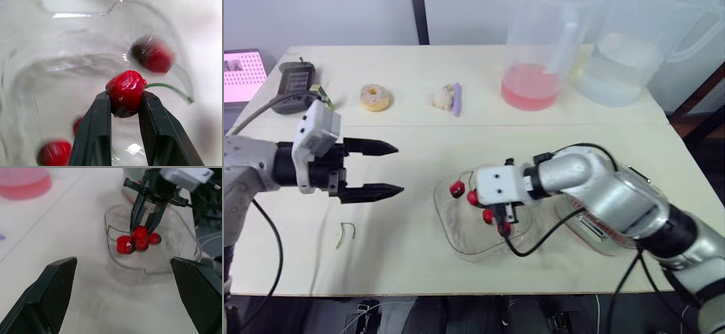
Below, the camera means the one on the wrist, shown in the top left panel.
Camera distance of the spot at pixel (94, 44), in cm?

Approx. 16.7 centimetres.

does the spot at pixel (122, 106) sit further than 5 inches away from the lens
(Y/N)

N.

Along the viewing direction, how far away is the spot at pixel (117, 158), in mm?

Approx. 145 millimetres.

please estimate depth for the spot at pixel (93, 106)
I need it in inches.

Approx. 2.9 inches.

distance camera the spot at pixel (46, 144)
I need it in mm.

Approx. 124 millimetres.

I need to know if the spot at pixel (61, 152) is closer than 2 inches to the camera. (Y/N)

N.

